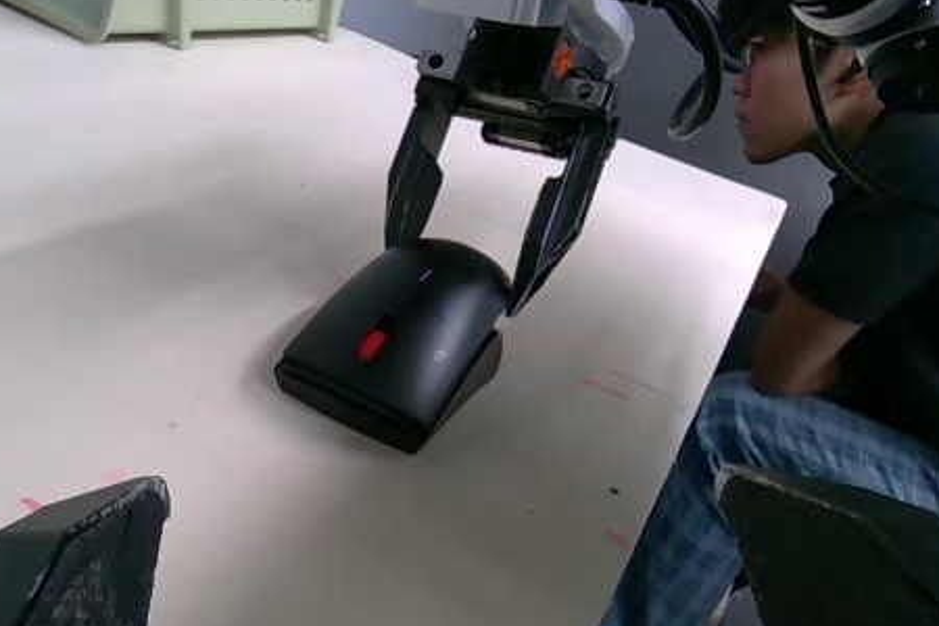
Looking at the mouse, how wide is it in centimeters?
6.1 cm
